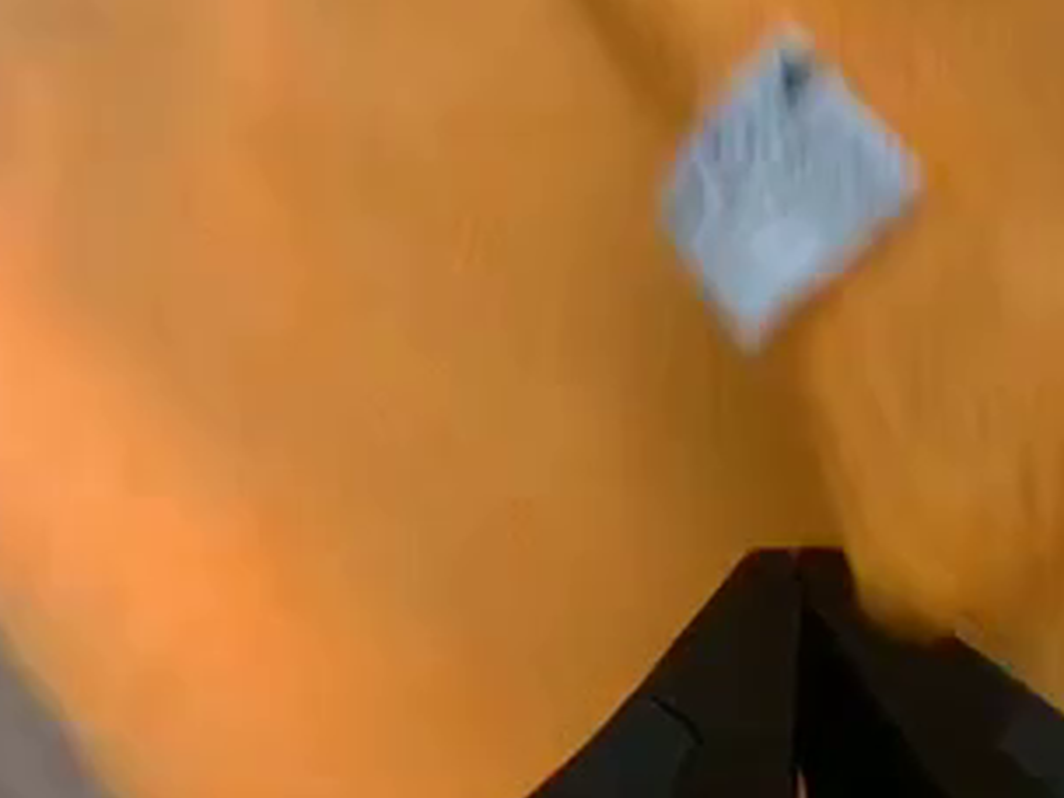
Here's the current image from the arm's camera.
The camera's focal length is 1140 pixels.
Prompt: To bring the orange towel near x=159, y=85 to the small white tag near x=796, y=173, is the motion to the right or to the left in the image?
Response: right

Prompt: Is the small white tag near x=796, y=173 too wide for a 4 cm grip? Answer yes or no.
Response: no

